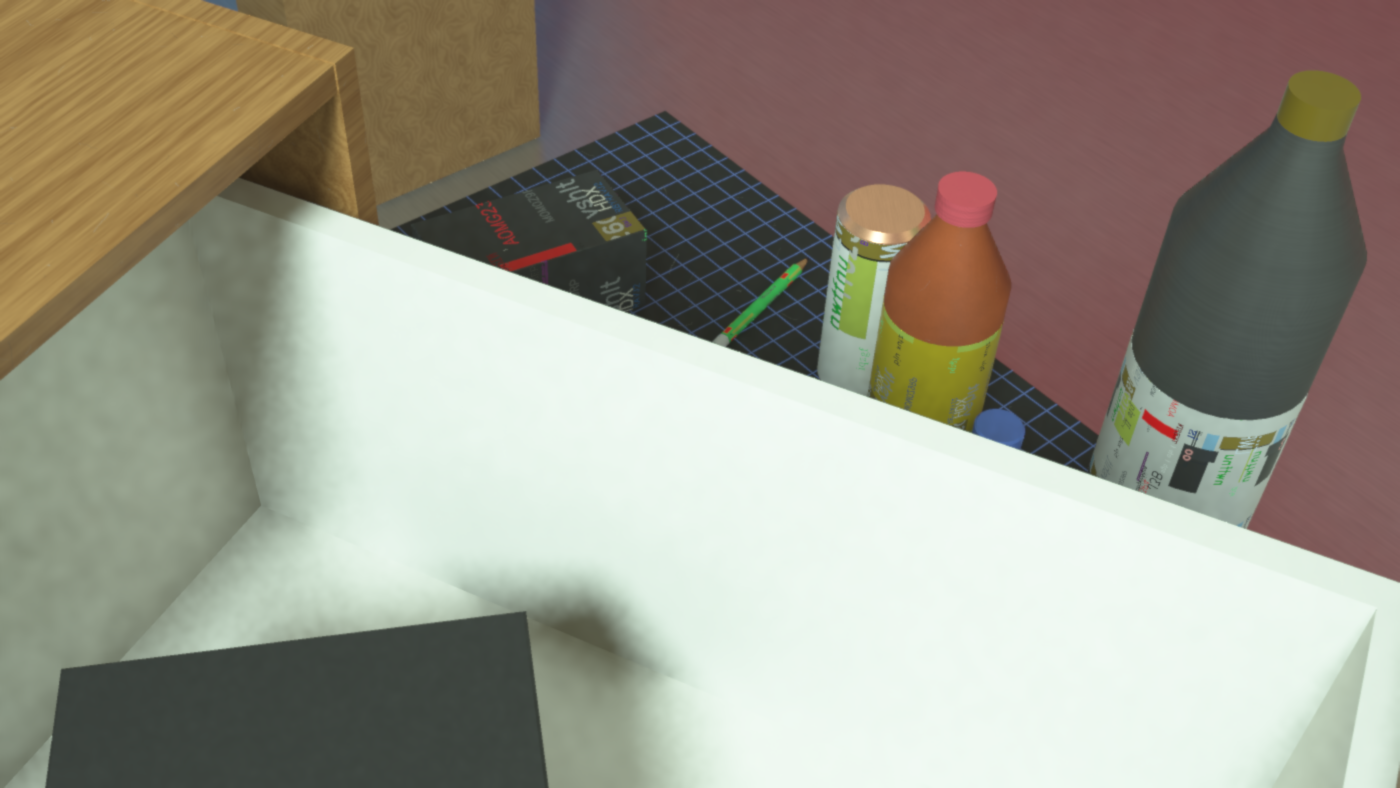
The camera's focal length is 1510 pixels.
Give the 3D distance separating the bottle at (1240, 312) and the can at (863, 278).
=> 0.241 metres
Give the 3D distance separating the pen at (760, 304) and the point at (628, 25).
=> 1.989 metres
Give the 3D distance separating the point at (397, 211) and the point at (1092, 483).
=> 2.236 metres
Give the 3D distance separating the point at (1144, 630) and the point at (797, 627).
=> 0.086 metres
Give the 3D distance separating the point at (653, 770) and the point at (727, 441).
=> 0.101 metres
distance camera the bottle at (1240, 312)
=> 0.677 metres
